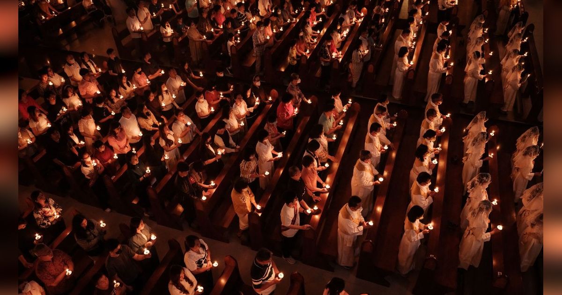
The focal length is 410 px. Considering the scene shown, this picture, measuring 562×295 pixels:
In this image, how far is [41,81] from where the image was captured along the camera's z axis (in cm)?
870

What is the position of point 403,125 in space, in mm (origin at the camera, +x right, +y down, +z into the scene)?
(2287, -414, 7695)

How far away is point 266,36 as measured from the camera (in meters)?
9.81

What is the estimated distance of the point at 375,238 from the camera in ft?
19.4

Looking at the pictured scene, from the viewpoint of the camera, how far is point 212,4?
11711 millimetres

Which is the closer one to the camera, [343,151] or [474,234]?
[474,234]

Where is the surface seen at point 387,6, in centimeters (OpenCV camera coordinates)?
(294, -391, 1145)

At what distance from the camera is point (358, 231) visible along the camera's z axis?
5.60 m

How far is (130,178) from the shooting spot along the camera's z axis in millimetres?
6746

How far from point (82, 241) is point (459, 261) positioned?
543cm

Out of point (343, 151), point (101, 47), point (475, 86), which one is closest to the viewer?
point (343, 151)

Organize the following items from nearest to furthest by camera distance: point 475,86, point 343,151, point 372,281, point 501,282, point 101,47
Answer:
1. point 501,282
2. point 372,281
3. point 343,151
4. point 475,86
5. point 101,47

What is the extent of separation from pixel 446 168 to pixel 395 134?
3.48ft

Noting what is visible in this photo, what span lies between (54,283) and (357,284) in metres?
4.08

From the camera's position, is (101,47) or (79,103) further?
(101,47)

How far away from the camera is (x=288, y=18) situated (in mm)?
10875

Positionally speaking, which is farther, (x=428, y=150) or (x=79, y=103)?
(x=79, y=103)

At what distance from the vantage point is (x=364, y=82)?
30.2 feet

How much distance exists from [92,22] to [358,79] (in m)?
8.60

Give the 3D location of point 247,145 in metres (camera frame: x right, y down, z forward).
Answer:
(-0.62, -0.03, 7.54)

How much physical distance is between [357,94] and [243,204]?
461 centimetres

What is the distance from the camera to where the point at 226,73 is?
33.4 feet

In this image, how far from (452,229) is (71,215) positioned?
629cm
